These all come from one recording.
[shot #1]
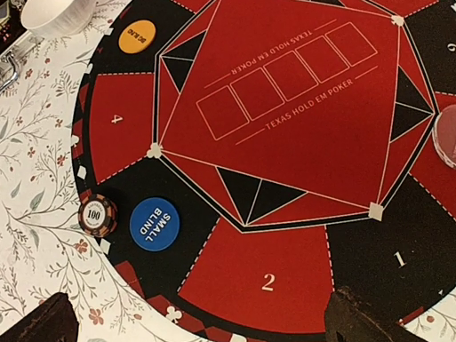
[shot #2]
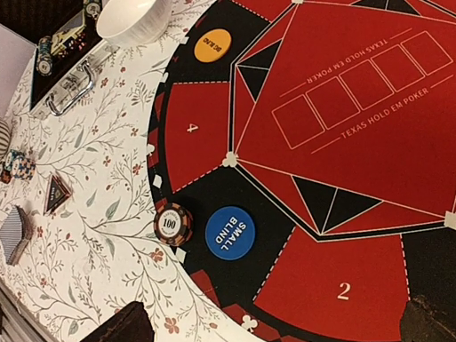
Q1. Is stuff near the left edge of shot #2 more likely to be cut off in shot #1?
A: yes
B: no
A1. A

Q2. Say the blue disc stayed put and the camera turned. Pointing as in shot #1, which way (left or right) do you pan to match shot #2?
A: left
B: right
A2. A

